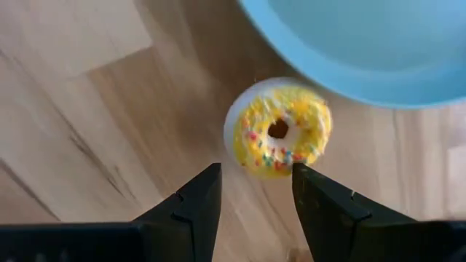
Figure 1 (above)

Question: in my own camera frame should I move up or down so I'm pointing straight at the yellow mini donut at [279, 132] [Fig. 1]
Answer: Up

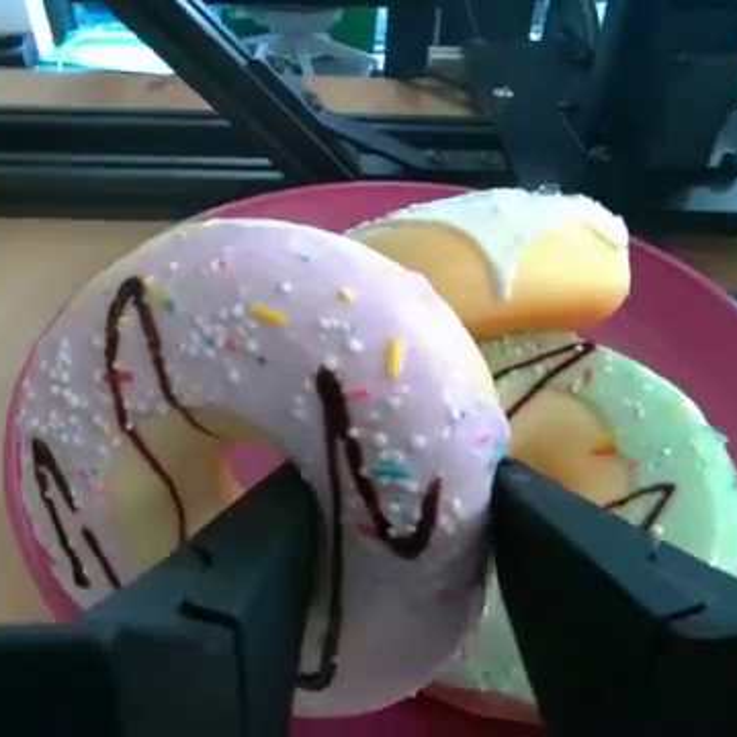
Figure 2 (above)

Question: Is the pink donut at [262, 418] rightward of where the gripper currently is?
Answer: No

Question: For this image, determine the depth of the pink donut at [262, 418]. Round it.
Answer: Approximately 4 inches

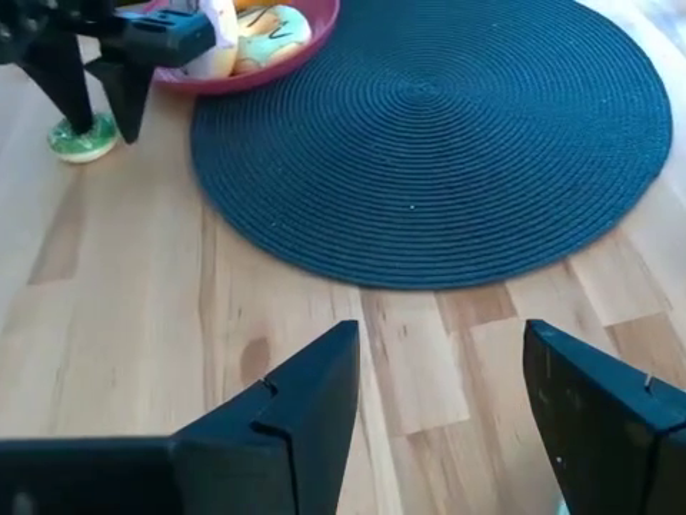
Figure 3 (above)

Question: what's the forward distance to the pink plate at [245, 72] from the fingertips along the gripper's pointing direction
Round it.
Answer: Approximately 12 inches

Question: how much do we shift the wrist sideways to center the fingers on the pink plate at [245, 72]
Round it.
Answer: Left 5 inches

